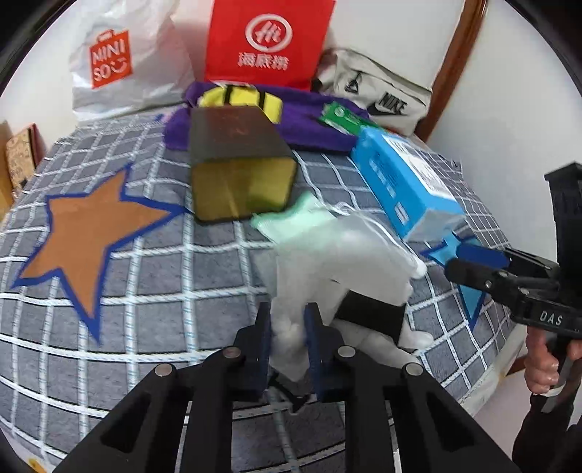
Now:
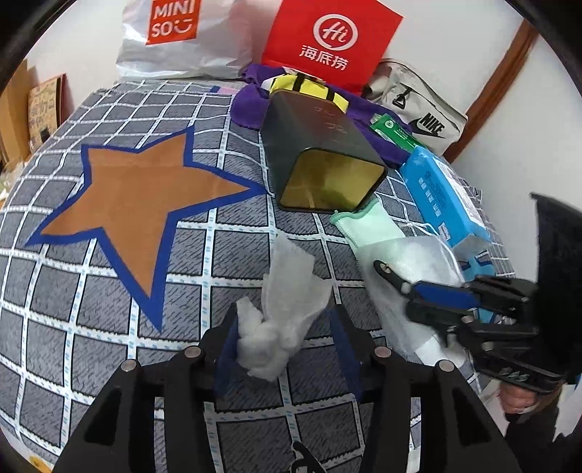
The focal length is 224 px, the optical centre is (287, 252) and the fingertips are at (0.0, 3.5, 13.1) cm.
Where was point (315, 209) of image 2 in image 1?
[239, 217]
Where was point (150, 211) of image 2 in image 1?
[92, 248]
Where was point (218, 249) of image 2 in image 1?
[141, 272]
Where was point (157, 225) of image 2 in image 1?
[96, 258]
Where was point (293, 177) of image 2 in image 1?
[199, 193]
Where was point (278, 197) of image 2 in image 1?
[194, 215]
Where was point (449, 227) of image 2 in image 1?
[405, 207]
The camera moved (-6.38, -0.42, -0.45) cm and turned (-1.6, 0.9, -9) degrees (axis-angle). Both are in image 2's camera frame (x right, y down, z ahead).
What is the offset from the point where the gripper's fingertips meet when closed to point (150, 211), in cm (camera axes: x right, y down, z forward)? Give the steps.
Same point in image 1: (92, 248)
Lens distortion: too large to triangulate
Estimated depth ≈ 13.4 cm
Right of the camera ≈ -9.6 cm
Down from the camera ≈ -2.9 cm
From the fingertips = (right, down, depth) − fingertips = (-9.6, -2.9, 13.4) − (0.0, 3.5, 13.1) = (-9.6, -6.4, 0.3) cm
Would the fingertips close on that exact spot? no
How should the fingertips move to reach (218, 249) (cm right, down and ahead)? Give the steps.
Same point in image 1: (141, 272)
Lens distortion: too large to triangulate
Estimated depth ≈ 13.8 cm
Right of the camera = (x − centre x) × depth ÷ focal length = (218 − 287) × 13.8 ÷ 224 = -4.3 cm
Down from the camera = (y − centre y) × depth ÷ focal length = (249 − 252) × 13.8 ÷ 224 = -0.2 cm
From the fingertips = (right, down, depth) − fingertips = (-4.3, -0.2, 13.8) − (0.0, 3.5, 13.1) = (-4.3, -3.7, 0.7) cm
Would the fingertips close on that exact spot? no
